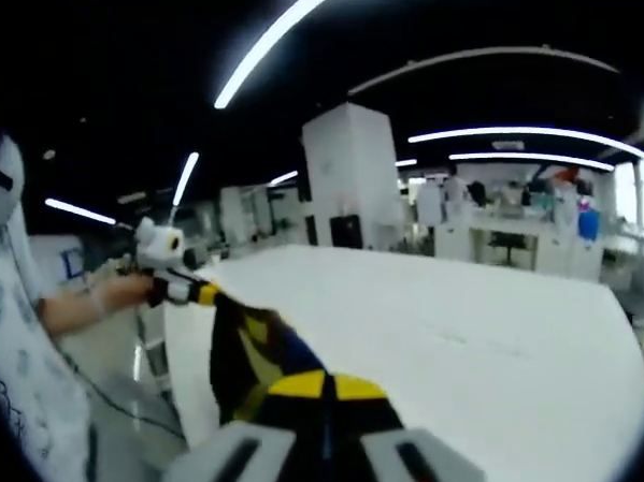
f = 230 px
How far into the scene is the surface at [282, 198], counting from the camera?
Approximately 20.9 feet.

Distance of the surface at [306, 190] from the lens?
Approximately 11.7 feet.

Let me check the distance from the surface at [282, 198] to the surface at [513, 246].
Approximately 18.7 feet.

